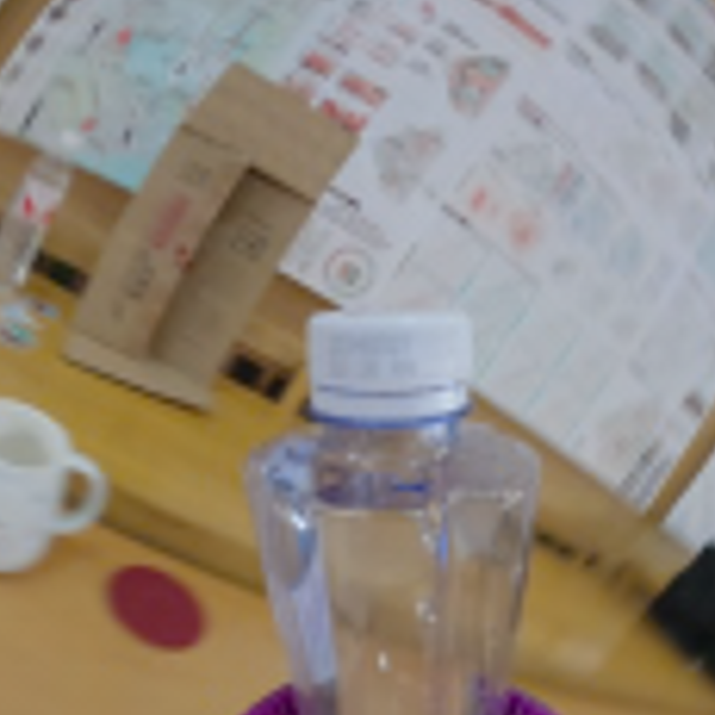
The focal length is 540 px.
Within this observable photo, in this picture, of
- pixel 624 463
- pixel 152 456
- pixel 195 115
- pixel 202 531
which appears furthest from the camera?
pixel 624 463

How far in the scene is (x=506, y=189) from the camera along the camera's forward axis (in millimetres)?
921

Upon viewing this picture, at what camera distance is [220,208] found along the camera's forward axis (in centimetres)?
70.7

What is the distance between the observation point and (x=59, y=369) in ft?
1.779

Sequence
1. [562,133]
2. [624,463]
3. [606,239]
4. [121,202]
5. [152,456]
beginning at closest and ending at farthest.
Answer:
[152,456] → [121,202] → [562,133] → [606,239] → [624,463]

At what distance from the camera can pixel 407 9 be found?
0.813m

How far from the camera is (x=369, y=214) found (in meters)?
0.892

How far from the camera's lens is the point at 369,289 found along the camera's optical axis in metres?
0.922

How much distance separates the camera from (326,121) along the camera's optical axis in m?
0.684

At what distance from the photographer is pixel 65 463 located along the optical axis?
0.328 m

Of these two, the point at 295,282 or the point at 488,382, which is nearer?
the point at 295,282

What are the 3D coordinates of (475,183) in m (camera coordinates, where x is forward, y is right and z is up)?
(0.909, 0.198, 0.313)

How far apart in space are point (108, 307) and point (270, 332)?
0.320 m

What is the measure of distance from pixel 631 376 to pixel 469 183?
53.2cm

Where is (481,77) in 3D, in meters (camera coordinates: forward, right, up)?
(0.863, 0.205, 0.513)

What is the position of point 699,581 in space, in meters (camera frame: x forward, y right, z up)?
(0.959, 0.763, -0.464)

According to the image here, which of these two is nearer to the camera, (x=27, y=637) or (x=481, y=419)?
(x=27, y=637)

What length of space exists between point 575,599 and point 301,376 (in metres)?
0.643

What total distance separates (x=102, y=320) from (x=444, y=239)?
566mm

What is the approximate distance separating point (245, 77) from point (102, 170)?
33.2 centimetres

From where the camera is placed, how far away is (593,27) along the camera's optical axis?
0.863 meters

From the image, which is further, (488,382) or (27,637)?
(488,382)

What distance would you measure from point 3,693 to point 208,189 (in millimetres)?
583
